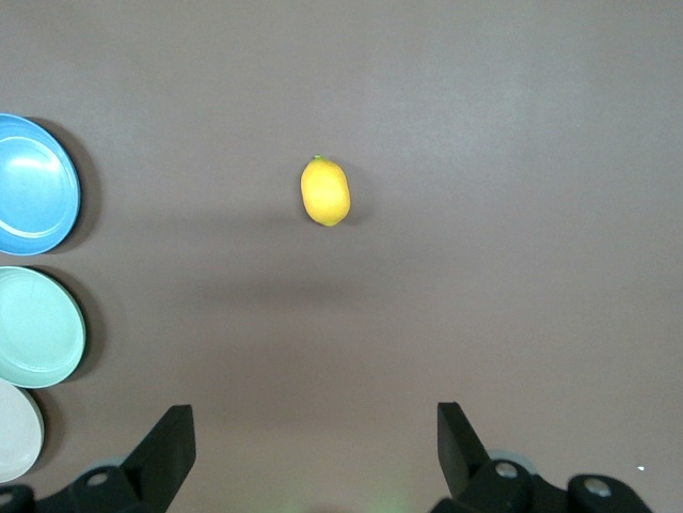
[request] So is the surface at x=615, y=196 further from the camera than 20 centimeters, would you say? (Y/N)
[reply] Y
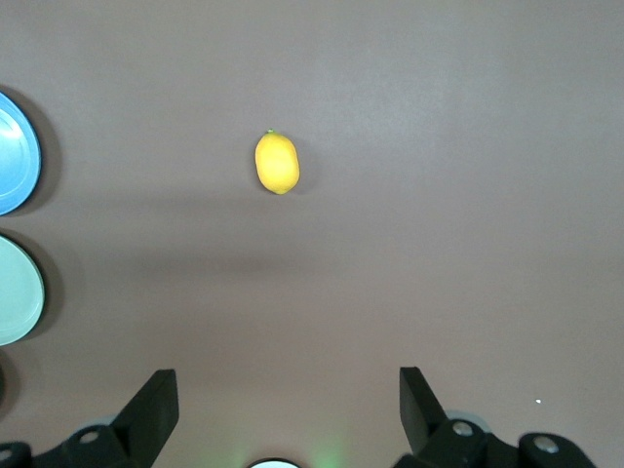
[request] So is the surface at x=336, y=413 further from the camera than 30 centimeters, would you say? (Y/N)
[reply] Y
